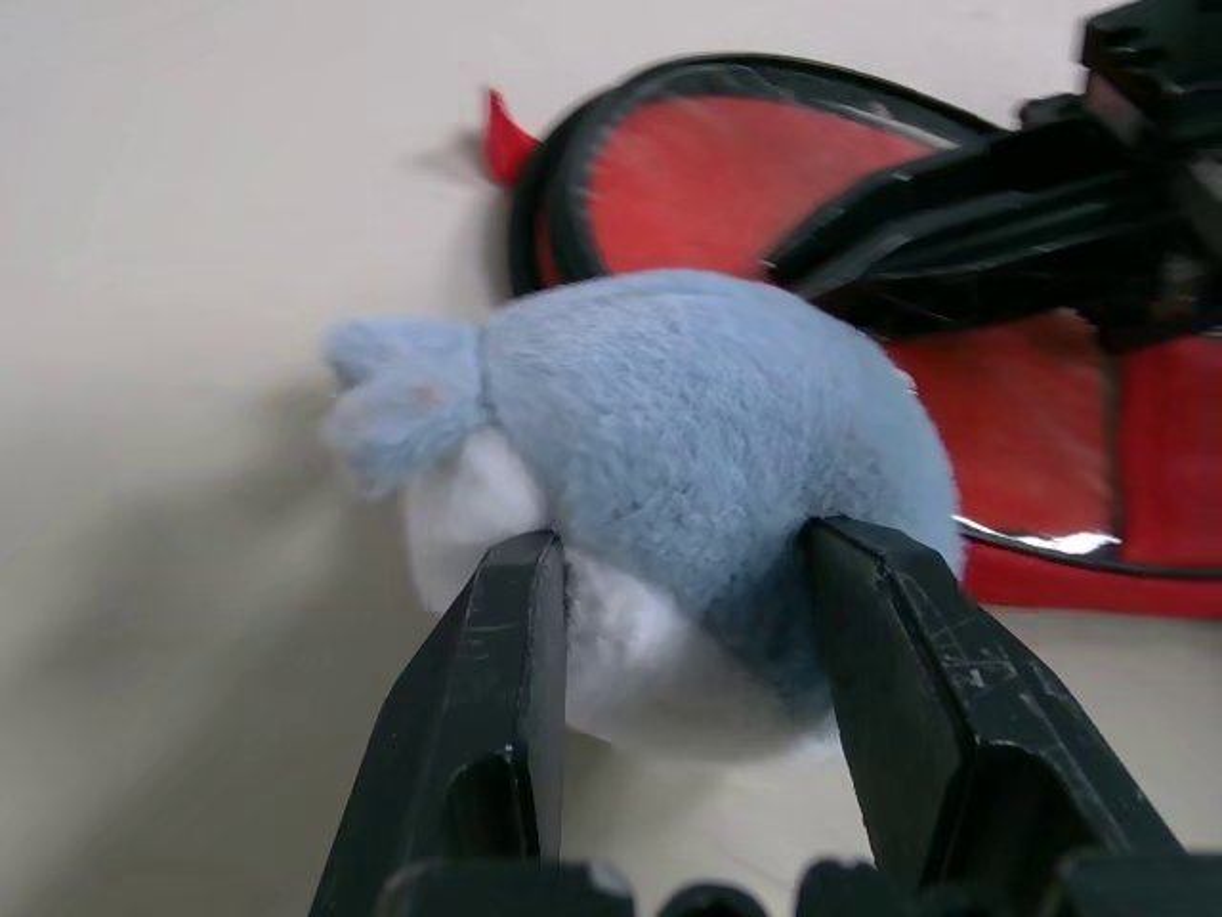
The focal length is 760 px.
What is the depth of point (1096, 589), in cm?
15.0
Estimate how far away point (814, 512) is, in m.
0.10
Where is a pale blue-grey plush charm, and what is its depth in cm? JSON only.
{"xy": [669, 461], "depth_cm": 9.4}
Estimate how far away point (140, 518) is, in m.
0.12
